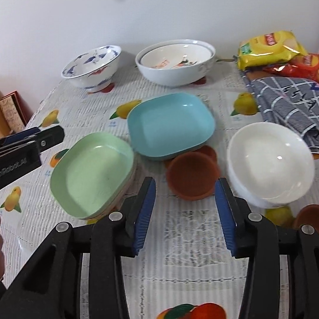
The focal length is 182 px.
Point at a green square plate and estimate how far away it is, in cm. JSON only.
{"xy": [93, 171], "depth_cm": 26.8}
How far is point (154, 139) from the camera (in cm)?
31.6
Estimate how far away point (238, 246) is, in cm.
6.5
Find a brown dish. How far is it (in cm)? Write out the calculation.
Location: (193, 174)
Endpoints: (168, 185), (218, 166)
Span in the image = √((218 − 168)² + (185 − 166)²) = 53 px
Real span ≈ 7.2 cm
Depth = focal length × real span / span in the image = 182 × 7.2 / 53 = 24.7 cm
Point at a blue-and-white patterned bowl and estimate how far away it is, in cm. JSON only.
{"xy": [92, 65], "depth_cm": 48.1}
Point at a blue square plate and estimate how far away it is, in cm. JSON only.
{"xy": [170, 124], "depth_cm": 33.4}
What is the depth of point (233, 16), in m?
0.434
